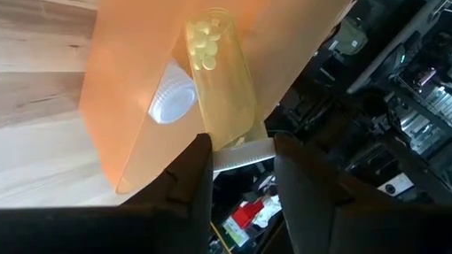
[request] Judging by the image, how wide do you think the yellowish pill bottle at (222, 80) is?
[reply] Approximately 2.3 centimeters.
